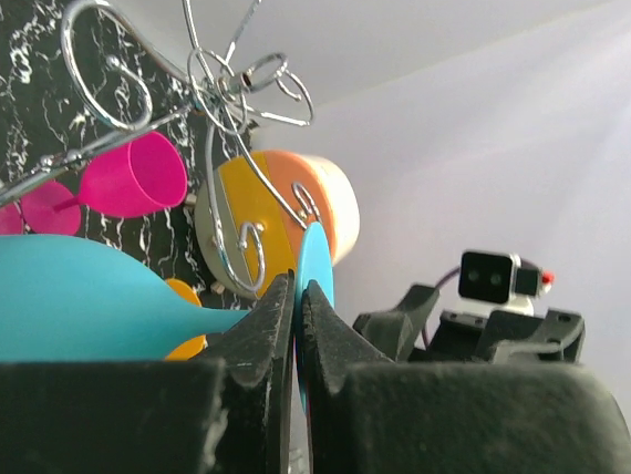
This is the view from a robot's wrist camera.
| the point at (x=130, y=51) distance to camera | 69.2cm |
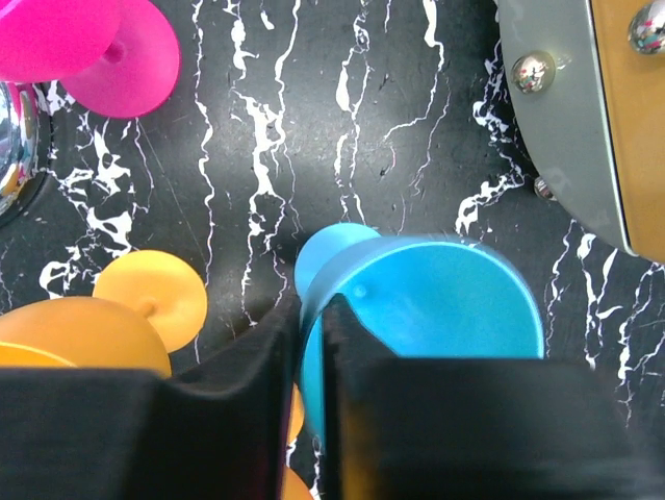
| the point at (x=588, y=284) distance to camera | 32.9cm |
